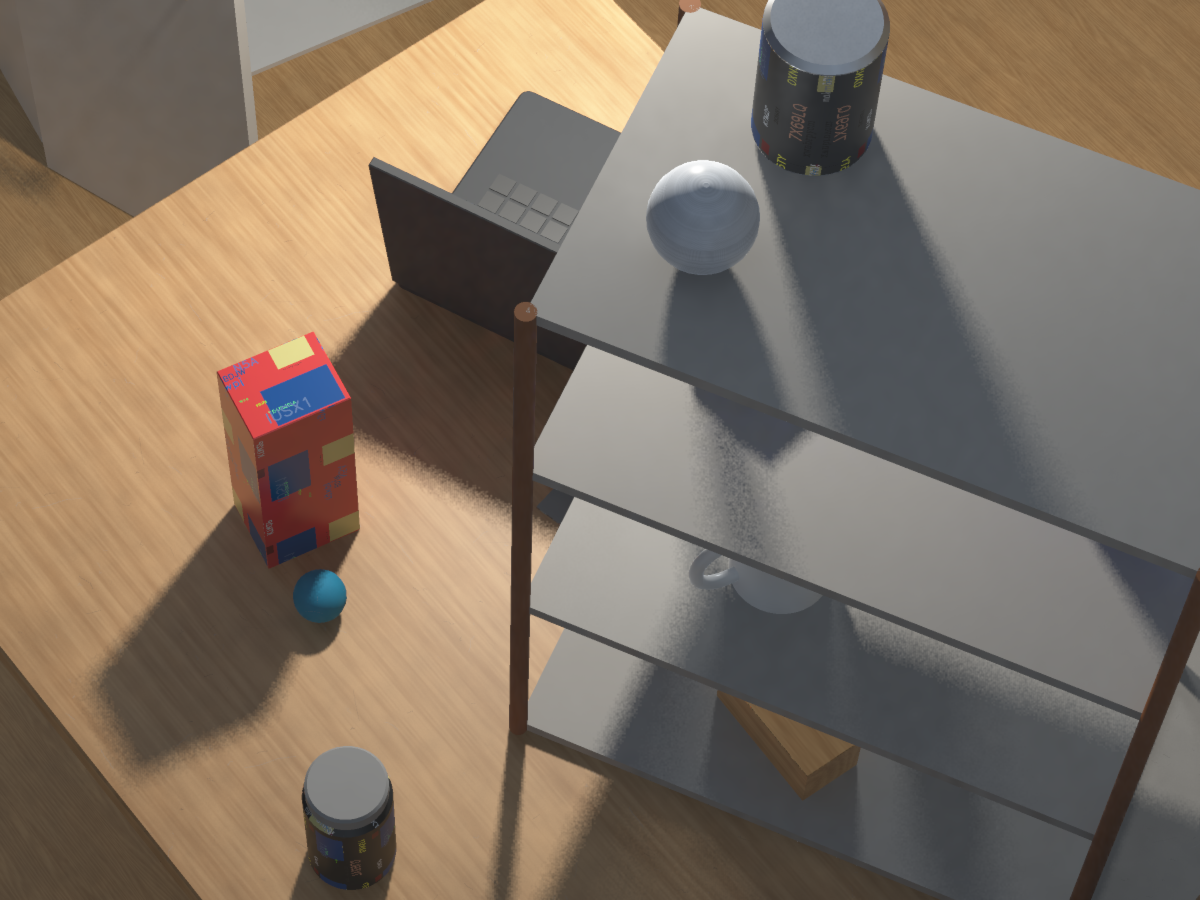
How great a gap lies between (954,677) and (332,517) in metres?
0.507

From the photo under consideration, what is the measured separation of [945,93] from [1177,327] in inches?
66.48

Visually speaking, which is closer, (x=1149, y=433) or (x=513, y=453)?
(x=1149, y=433)

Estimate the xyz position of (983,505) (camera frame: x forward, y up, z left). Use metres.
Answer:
(2.126, -0.035, -0.243)

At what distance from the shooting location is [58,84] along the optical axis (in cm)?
338.8

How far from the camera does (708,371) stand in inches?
76.86

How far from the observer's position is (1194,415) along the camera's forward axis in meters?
1.947

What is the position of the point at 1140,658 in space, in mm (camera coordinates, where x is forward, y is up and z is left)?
(2075, -129, -334)

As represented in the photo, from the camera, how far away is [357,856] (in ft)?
7.670

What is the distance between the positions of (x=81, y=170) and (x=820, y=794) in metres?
1.397

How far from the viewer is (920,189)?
79.56 inches

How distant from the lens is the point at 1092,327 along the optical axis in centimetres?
197.5

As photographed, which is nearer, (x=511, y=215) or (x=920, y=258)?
(x=920, y=258)

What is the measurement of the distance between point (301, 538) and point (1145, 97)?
57.72 inches

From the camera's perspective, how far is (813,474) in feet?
7.001

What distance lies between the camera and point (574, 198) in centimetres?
268.0

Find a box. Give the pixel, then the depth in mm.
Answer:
(290, 449), 2390 mm

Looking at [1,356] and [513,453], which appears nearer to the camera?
[513,453]
